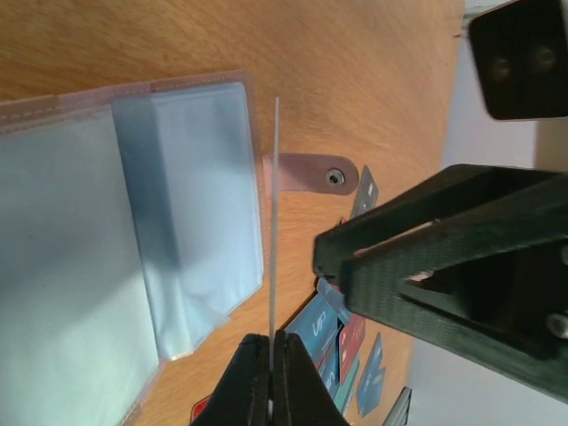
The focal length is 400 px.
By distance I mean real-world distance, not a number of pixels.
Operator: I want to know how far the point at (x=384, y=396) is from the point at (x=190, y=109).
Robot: about 22.6 inches
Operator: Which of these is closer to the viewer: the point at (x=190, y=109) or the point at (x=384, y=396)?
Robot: the point at (x=190, y=109)
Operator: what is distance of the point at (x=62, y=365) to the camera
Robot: about 3.9 inches
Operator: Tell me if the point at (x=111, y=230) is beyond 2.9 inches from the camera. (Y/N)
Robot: Y
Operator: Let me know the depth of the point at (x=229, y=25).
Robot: about 6.4 inches
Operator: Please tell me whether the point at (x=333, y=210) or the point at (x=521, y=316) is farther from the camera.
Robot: the point at (x=333, y=210)
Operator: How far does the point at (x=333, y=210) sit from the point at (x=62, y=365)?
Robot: about 8.7 inches
